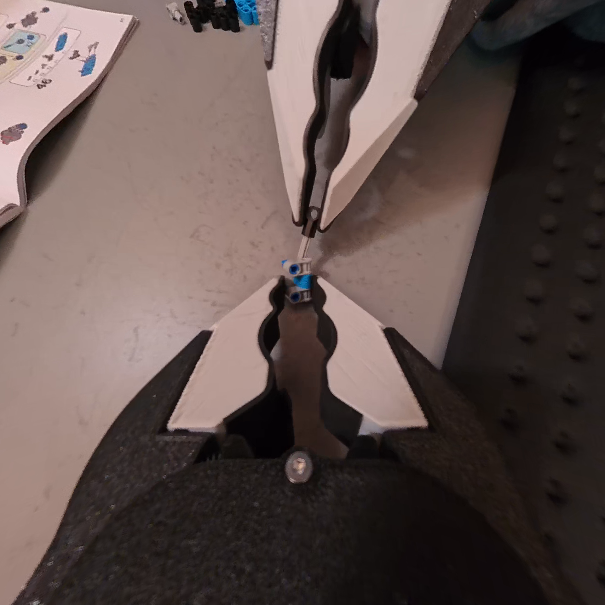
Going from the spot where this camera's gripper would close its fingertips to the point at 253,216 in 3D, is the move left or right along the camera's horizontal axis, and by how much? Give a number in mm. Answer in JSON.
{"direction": "left", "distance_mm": 33}

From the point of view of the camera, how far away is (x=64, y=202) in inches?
6.71

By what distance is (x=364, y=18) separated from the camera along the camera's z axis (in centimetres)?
11.7

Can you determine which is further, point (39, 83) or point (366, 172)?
point (39, 83)

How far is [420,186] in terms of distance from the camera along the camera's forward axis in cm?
17.2

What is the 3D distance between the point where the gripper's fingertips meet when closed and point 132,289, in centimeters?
10.4

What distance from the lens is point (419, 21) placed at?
0.09 meters

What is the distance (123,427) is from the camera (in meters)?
0.06

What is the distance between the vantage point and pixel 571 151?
15.3 cm

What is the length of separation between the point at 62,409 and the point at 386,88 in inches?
8.73

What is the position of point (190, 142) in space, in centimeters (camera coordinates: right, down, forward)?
(-8.0, -11.4, 18.2)

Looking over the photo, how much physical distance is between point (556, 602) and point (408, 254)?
0.15m

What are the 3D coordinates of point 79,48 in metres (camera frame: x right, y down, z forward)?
(-0.176, -0.201, 0.201)

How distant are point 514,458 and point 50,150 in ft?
1.09

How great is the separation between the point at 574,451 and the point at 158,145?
0.969ft

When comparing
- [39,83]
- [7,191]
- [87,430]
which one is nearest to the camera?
[87,430]

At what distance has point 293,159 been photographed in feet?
0.38

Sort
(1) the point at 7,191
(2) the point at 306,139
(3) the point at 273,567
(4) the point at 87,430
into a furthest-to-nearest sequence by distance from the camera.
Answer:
(1) the point at 7,191 → (4) the point at 87,430 → (2) the point at 306,139 → (3) the point at 273,567

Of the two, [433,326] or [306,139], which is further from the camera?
[433,326]

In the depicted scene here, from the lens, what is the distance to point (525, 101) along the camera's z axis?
0.573ft

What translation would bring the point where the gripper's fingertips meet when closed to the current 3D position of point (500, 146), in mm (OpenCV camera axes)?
(138, -94, 25)

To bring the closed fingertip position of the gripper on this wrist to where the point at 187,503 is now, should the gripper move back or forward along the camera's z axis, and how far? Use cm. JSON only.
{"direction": "back", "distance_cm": 10.6}

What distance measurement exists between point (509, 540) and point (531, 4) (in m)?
0.27

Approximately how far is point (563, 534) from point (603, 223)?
0.16 m

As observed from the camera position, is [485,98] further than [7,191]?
Yes

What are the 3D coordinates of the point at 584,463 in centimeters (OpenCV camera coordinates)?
(12.5, 7.1, 11.3)

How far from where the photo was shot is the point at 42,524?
126 millimetres
